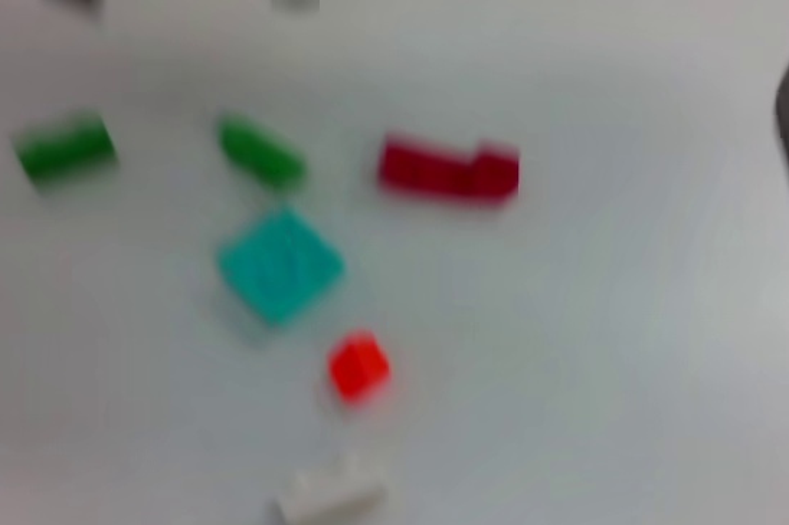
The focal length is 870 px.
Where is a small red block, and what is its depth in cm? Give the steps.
Location: (357, 363)
Endpoints: (335, 382), (379, 348)
Size in the image = √((379 - 335)² + (382 - 348)²) = 56 px
Actual size ≈ 1.9 cm
Distance = focal length · actual size / size in the image = 870 · 1.9 / 56 = 29.5 cm
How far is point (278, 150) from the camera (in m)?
0.320
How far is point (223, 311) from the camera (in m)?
0.304
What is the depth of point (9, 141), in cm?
33.5
